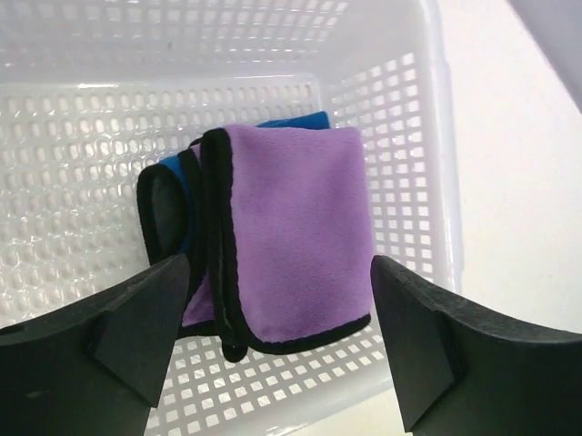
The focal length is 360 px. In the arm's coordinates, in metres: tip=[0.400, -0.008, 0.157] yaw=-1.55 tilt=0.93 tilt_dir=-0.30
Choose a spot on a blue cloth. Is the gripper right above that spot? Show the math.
Blue cloth: pixel (314, 122)
Where the gripper would land: (235, 246)
Error right in the image ≈ 0.071 m
Error up in the image ≈ 0.092 m
Image right, in the arm's axes = (cos(yaw), sin(yaw)) = (cos(-1.55), sin(-1.55)) = (0.021, -1.000)
Image up, in the arm's axes = (-sin(yaw), cos(yaw)) = (1.000, 0.021)
Move = error right × image right + error up × image up = 0.071 × (0.021, -1.000) + 0.092 × (1.000, 0.021) = (0.093, -0.069) m
New position = tip + move = (0.400, -0.008) + (0.093, -0.069) = (0.493, -0.077) m
Length of the move = √(0.093² + (-0.069)²) = 0.116 m
Lined up (within 0.02 m)? 0.116 ≥ 0.02, so no
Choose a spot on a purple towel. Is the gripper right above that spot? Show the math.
Purple towel: pixel (289, 252)
Where the gripper would land: (235, 246)
Error right in the image ≈ 0.038 m
Error up in the image ≈ -0.005 m
Image right, in the arm's axes = (cos(yaw), sin(yaw)) = (cos(-1.55), sin(-1.55)) = (0.021, -1.000)
Image up, in the arm's axes = (-sin(yaw), cos(yaw)) = (1.000, 0.021)
Move = error right × image right + error up × image up = 0.038 × (0.021, -1.000) + (-0.005) × (1.000, 0.021) = (-0.004, -0.038) m
New position = tip + move = (0.400, -0.008) + (-0.004, -0.038) = (0.396, -0.046) m
Length of the move = √((-0.004)² + (-0.038)²) = 0.038 m
Lined up (within 0.02 m)? 0.038 ≥ 0.02, so no
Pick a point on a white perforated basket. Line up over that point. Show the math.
White perforated basket: pixel (112, 84)
Where the gripper would land: (235, 246)
Error right in the image ≈ -0.072 m
Error up in the image ≈ 0.112 m
Image right, in the arm's axes = (cos(yaw), sin(yaw)) = (cos(-1.55), sin(-1.55)) = (0.021, -1.000)
Image up, in the arm's axes = (-sin(yaw), cos(yaw)) = (1.000, 0.021)
Move = error right × image right + error up × image up = -0.072 × (0.021, -1.000) + 0.112 × (1.000, 0.021) = (0.110, 0.074) m
New position = tip + move = (0.400, -0.008) + (0.110, 0.074) = (0.510, 0.066) m
Length of the move = √(0.110² + 0.074²) = 0.133 m
Lined up before the move (within 0.02 m)? 0.133 ≥ 0.02, so no
